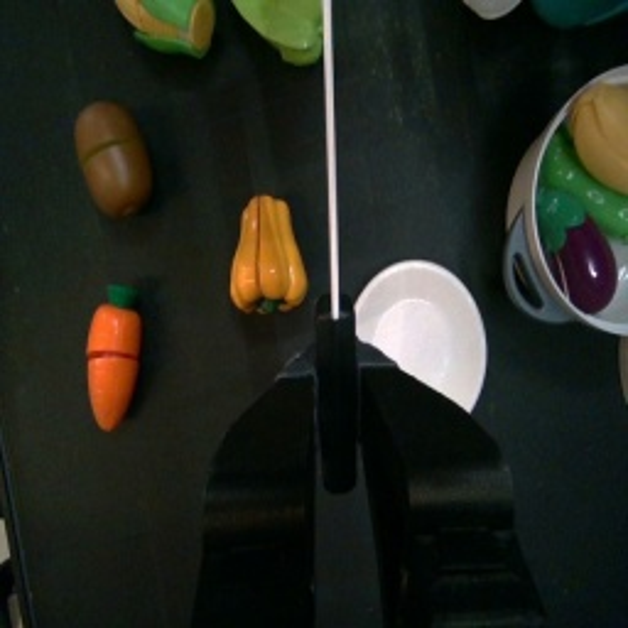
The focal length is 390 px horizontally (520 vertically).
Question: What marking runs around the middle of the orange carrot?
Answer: A dark seam or cut line

Question: How far off is the brown potato at x=111, y=155 from whoever took this picture?
Answer: 258 millimetres

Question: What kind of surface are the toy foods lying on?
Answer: A dark, flat surface

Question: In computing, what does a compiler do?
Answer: Translates source code into lower-level code

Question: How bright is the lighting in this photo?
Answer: Fairly dim

